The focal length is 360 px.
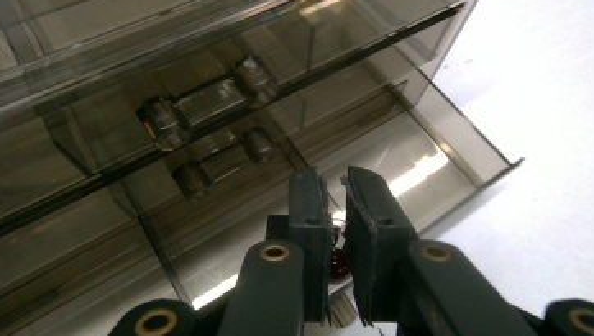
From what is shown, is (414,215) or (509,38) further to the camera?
(509,38)

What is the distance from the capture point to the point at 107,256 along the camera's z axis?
149mm

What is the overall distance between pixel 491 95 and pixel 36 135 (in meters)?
0.222

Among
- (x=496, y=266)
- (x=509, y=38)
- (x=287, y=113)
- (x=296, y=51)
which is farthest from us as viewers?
(x=509, y=38)

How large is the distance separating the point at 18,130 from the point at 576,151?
248 mm

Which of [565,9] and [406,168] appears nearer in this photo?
[406,168]

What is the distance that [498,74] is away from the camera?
22.1 cm

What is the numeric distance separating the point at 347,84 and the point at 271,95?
0.172ft

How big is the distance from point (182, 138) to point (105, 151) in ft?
0.071

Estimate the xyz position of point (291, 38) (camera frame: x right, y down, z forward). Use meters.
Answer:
(-0.002, -0.036, 0.099)

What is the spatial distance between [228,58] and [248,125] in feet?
0.106

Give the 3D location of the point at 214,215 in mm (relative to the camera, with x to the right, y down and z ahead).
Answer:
(-38, 22, 164)

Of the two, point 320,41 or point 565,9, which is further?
point 565,9

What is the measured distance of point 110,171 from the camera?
9.8 cm

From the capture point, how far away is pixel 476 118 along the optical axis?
0.205 metres

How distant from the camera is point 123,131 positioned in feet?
0.292

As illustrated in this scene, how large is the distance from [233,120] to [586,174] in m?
0.195

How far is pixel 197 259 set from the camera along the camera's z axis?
156mm

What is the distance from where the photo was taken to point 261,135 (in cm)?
12.2

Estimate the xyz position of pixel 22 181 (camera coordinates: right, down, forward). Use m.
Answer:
(-0.064, 0.003, 0.083)

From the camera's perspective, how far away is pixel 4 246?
0.097m

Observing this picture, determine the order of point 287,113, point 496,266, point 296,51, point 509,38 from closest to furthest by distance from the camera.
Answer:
point 296,51
point 287,113
point 496,266
point 509,38

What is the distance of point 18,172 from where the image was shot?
80mm
